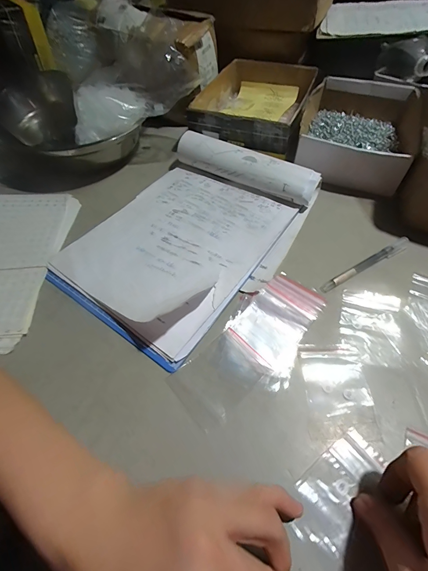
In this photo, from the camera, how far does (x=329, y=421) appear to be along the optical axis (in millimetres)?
277

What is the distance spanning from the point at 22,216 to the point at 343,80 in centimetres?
62.0

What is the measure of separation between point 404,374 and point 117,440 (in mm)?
271

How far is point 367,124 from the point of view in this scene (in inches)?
21.67

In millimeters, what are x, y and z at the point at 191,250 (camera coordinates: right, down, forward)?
(-30, -46, 392)

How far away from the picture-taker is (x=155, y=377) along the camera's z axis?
11.96 inches

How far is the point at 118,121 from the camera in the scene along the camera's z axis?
472 millimetres

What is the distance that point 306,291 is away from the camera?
359mm

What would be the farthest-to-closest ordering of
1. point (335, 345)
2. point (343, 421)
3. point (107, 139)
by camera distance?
point (107, 139)
point (335, 345)
point (343, 421)

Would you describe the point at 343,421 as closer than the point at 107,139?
Yes

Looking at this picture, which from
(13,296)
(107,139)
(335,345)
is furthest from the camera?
(107,139)

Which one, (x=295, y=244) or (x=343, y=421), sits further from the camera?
(x=295, y=244)

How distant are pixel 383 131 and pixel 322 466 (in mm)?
553

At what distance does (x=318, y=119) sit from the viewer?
0.570 metres

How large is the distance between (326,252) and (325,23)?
0.564 meters

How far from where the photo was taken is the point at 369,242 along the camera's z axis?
39.4cm

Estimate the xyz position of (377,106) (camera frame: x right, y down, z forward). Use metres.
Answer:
(0.318, -0.349, 0.580)

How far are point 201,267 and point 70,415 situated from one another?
0.664 feet

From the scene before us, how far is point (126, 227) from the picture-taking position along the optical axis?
0.426m

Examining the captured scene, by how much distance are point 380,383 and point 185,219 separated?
0.302 meters

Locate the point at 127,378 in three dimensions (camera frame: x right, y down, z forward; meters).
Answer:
(-0.086, 0.091, 0.306)

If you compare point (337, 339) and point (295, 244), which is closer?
point (337, 339)

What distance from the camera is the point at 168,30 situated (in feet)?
1.471
